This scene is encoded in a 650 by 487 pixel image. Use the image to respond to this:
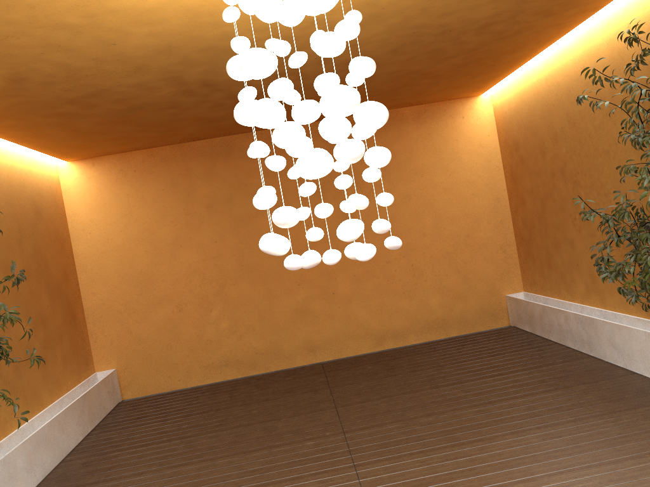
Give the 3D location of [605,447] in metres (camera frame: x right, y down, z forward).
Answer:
(1.74, 1.26, 3.48)

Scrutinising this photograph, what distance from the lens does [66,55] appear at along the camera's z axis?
3.55m

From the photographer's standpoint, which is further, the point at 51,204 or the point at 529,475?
the point at 51,204

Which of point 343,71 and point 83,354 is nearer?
point 343,71

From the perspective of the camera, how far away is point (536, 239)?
6.68 meters

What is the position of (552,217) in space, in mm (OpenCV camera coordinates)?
(2505, -283, 6198)

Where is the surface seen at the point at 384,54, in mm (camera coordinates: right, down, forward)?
(499, -1586, 4728)

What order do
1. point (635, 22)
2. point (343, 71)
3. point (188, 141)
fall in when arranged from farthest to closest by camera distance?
point (188, 141)
point (343, 71)
point (635, 22)

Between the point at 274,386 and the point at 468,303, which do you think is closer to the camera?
the point at 274,386

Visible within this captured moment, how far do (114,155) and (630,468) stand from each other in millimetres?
6162

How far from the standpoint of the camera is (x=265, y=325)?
7.06m

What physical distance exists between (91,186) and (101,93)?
273 centimetres

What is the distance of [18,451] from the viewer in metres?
4.34

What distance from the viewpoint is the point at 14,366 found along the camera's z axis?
16.4 feet

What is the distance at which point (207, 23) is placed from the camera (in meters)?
3.44

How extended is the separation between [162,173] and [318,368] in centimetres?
307

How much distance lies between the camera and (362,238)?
7144mm

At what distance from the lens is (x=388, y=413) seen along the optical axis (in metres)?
4.77

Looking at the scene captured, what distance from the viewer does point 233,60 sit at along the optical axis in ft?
7.75

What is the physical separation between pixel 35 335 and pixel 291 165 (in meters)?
3.43

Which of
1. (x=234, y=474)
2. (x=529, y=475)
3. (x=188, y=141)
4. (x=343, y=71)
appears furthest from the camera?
(x=188, y=141)

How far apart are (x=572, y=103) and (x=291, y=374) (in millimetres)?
4222

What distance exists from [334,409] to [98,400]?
9.11ft
